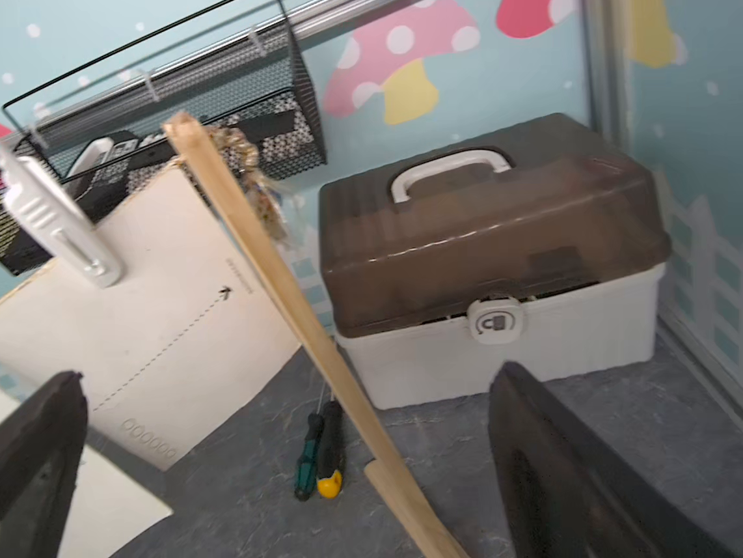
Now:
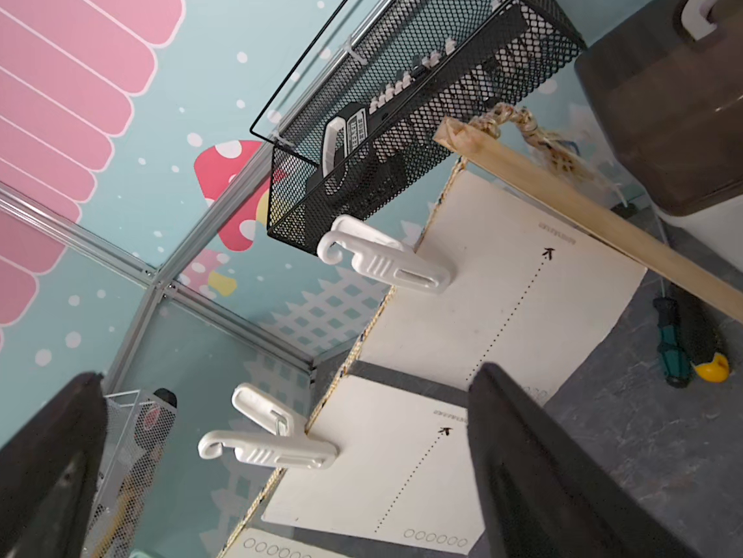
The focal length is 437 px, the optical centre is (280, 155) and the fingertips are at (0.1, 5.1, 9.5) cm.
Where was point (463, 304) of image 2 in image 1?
[123, 313]
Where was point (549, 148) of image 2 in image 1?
[259, 192]
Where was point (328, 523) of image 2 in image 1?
out of view
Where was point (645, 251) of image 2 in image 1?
[303, 319]
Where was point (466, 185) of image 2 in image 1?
[172, 182]
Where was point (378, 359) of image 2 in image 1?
out of view
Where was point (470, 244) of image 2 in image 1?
[153, 248]
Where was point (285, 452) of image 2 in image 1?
out of view
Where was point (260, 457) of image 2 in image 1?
out of view
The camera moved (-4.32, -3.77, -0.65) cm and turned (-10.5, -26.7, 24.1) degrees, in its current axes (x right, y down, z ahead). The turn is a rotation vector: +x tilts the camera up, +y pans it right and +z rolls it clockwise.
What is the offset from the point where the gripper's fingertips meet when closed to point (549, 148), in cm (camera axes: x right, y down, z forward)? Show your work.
In image 1: (259, 192)
Lens distortion: small
Without the rotation = (259, 192) rotated by (10.5, 26.7, -24.1) degrees = (470, 72)
Shift in x = 470 - 549 = -79 px
Pixels from centre = 470 - 280 = 190 px
Depth = (focal length * move right - pixels from centre * move ahead) / shift = (437 * (-4.32) - 190 * (-0.65)) / (-79) = (-1887.84 - (-123.5)) / (-79) = -1764.34 / (-79) = 22.3 cm
Right of the camera = (x - centre x) * depth / focal length = (549 - 280) * 22.3 / 437 = 13.7 cm
Down from the camera = (y - centre y) * depth / focal length = (148 - 155) * 22.3 / 437 = -0.4 cm
From the fingertips = (right, down, depth) - fingertips = (13.7, -0.4, 22.3) - (0.1, 5.1, 9.5) = (13.6, -5.5, 12.8) cm
Between the fingers? no
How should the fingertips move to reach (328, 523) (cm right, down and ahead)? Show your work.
In image 1: out of view, so can't triangulate
Estimated depth: about 25.1 cm
Right of the camera: about 2.7 cm
Down from the camera: about 19.7 cm
From the fingertips = (right, down, depth) - fingertips = (2.7, 19.7, 25.1) - (0.1, 5.1, 9.5) = (2.6, 14.6, 15.6) cm
Between the fingers? no
